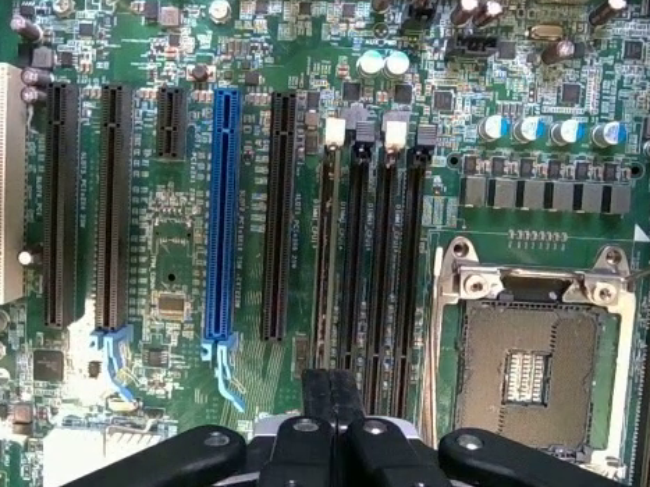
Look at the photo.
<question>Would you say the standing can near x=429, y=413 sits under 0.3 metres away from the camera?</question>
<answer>No standing can in view, so I can't say.</answer>
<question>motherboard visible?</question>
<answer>yes</answer>
